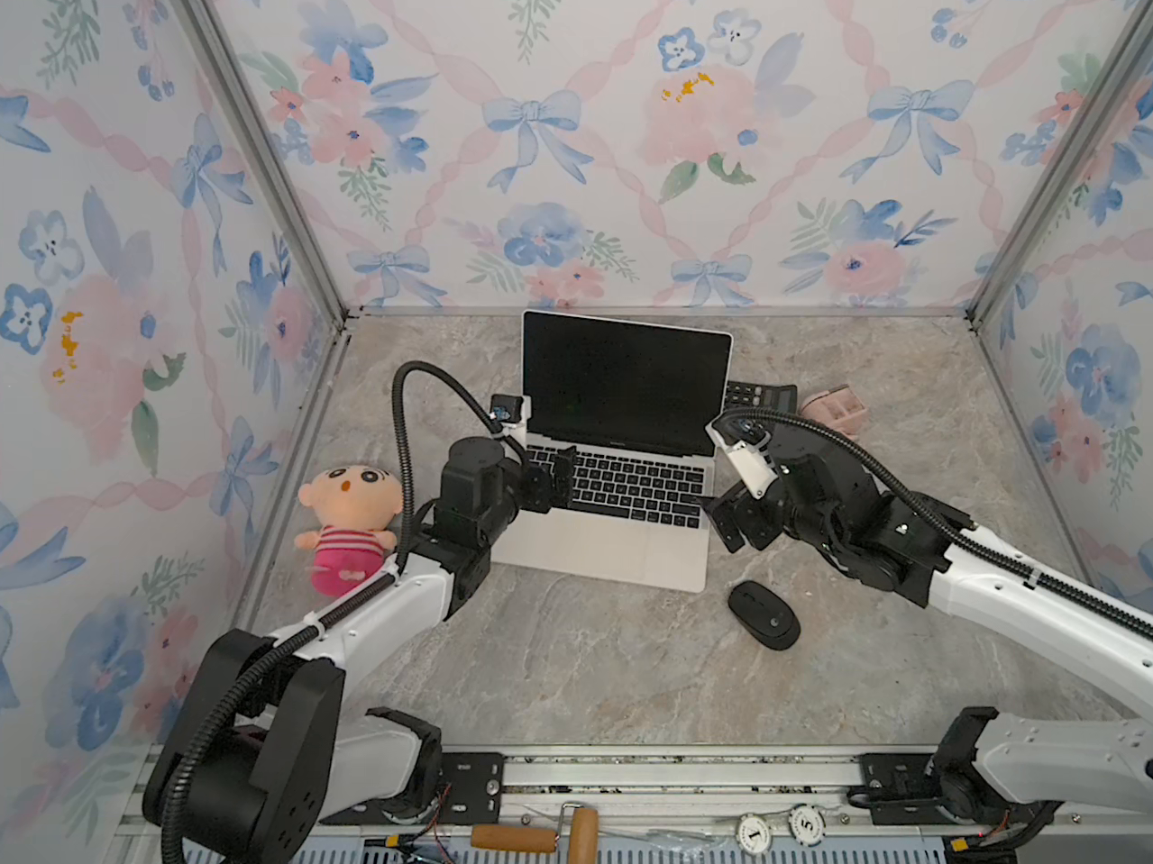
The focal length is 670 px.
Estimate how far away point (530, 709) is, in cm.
81.2
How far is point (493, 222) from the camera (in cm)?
111.8
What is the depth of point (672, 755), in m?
0.787
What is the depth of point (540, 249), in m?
1.159
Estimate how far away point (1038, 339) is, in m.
1.096
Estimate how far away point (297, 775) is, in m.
0.418
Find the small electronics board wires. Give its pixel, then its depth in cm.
(411, 850), 72.8 cm
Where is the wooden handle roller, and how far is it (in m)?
(577, 829), 0.715 m
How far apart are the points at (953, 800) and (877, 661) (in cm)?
18.4
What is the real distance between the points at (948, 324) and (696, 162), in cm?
56.2
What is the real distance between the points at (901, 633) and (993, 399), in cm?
45.5
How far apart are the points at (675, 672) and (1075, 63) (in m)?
0.967
